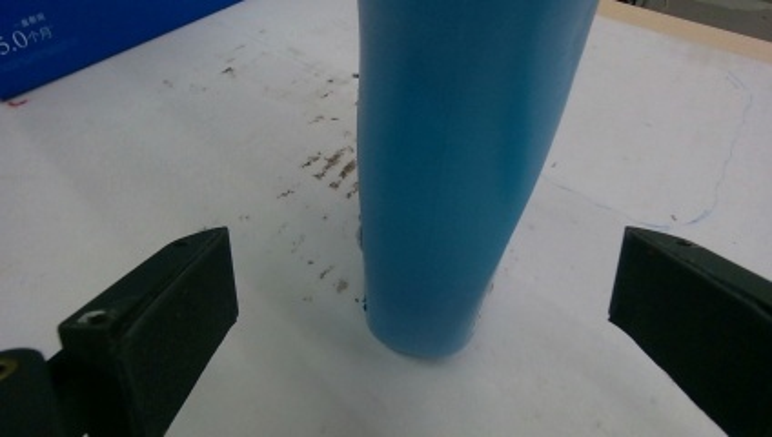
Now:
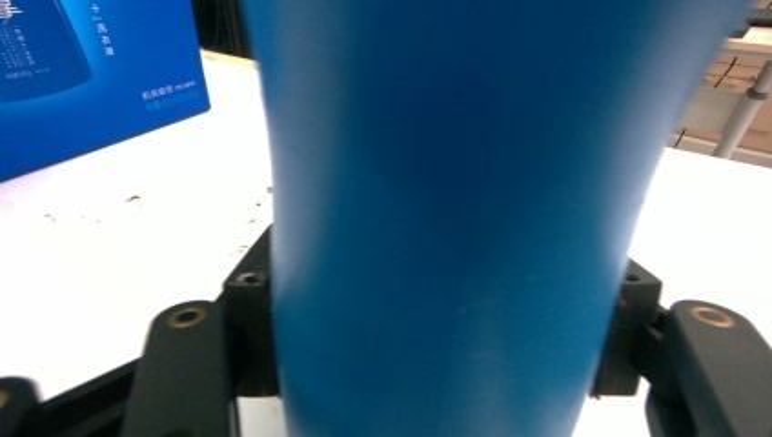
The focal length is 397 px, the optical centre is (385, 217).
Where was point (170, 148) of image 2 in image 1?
[252, 22]
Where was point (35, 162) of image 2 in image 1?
[146, 34]
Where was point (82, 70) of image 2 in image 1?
out of view
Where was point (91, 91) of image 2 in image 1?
out of view
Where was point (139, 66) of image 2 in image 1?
out of view
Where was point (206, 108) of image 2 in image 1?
out of view
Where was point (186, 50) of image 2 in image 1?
out of view
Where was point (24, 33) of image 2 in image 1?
out of view
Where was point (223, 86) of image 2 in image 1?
out of view
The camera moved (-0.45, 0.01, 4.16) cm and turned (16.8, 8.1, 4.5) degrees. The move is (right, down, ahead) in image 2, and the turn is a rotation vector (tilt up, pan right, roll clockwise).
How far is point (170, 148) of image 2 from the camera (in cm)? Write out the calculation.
In image 1: (252, 22)
Lens distortion: small
Without the rotation = (252, 22) rotated by (-16.8, -8.1, -4.5) degrees = (191, 157)
Disparity in x = 191 − 170 = 21 px
Pixels from centre = 191 − 385 = -194 px
Depth = (focal length × move right − pixels from centre × move ahead) / disparity = (397 × (-0.45) − (-194) × 4.16) / 21 = (-178.65 − (-807.04)) / 21 = 628.39 / 21 = 29.9 cm
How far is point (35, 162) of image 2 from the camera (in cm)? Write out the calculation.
In image 1: (146, 34)
Lens distortion: small
Without the rotation = (146, 34) rotated by (-16.8, -8.1, -4.5) degrees = (77, 172)
Disparity in x = 77 − 35 = 42 px
Pixels from centre = 77 − 385 = -308 px
Depth = (focal length × move right − pixels from centre × move ahead) / disparity = (397 × (-0.45) − (-308) × 4.16) / 42 = (-178.65 − (-1281.28)) / 42 = 1102.63 / 42 = 26.3 cm
